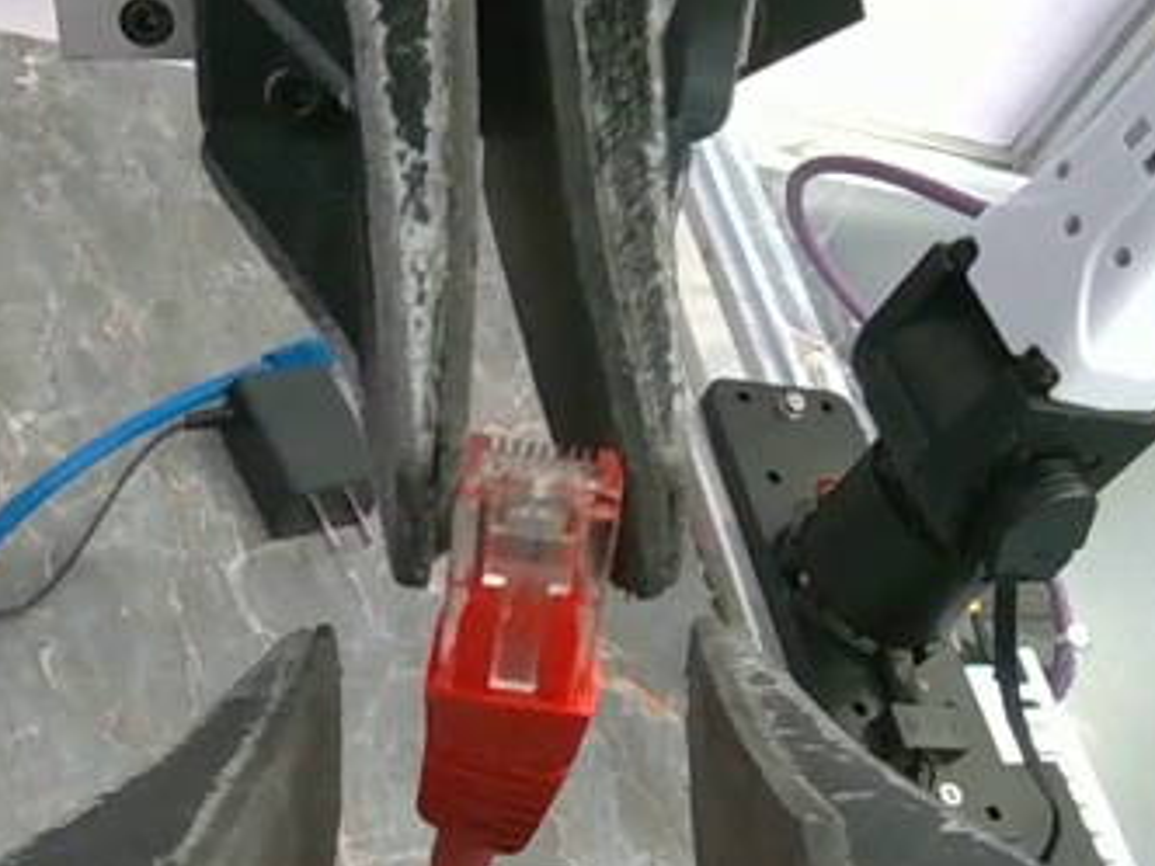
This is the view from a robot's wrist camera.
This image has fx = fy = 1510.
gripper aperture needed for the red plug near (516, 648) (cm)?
Probably around 1.2 centimeters.
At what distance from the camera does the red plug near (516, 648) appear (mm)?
It's about 110 millimeters away.
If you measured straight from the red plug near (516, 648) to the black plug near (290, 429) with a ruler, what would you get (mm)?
The distance is about 375 millimeters.
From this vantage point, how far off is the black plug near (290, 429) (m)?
Roughly 0.477 meters from the viewpoint.
